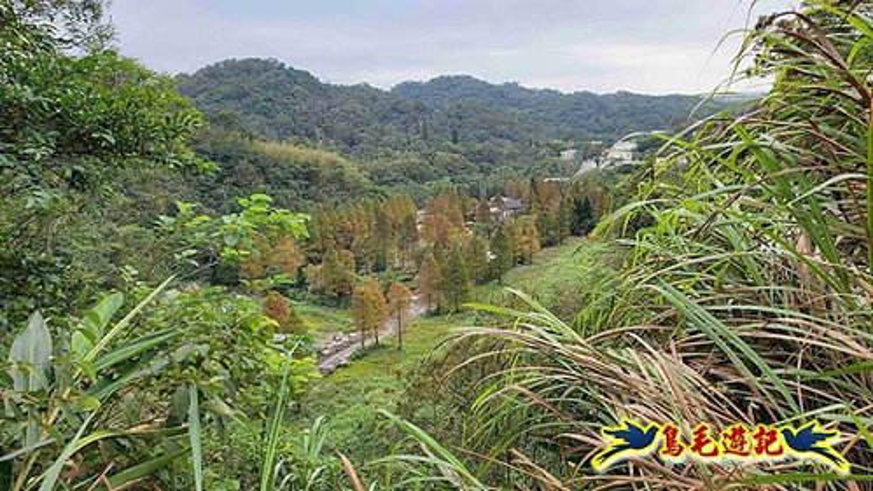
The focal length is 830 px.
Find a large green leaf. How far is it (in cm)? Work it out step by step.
Position in the image: (32, 355)
Opposite edges: (25, 392), (37, 311)
Apparent size = √((37 − 25)² + (392 − 311)²) = 82 px
Real size ≈ 28.0 cm
Depth = focal length × real size / apparent size = 830 × 28.0 / 82 = 283.4 cm
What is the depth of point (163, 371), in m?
2.875
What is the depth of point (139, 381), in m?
2.860
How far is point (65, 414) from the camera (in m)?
2.764
